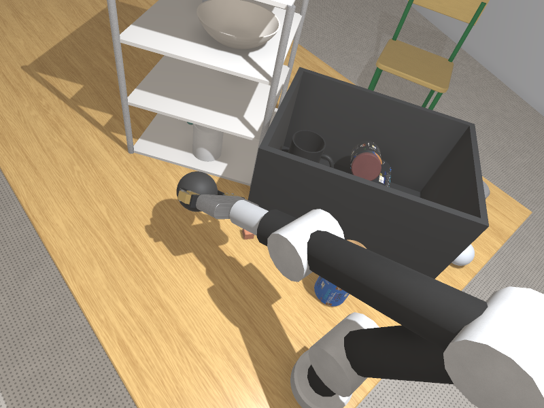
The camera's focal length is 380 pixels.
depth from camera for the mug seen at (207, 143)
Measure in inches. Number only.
33.5

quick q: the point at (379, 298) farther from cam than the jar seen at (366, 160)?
No.

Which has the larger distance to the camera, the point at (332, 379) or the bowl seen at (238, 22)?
bowl seen at (238, 22)

